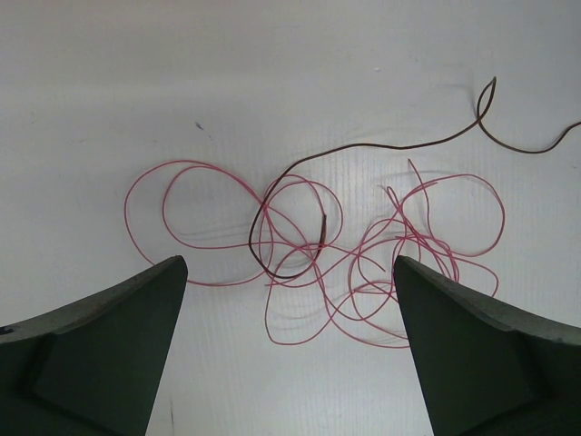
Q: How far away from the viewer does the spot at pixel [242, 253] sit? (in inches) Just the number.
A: 10.7
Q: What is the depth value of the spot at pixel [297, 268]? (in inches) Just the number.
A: 10.8
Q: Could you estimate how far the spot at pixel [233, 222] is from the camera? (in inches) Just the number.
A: 10.5
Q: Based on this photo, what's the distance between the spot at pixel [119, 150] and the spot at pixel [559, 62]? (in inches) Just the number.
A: 13.2
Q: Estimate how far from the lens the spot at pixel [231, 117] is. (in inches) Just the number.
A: 10.1
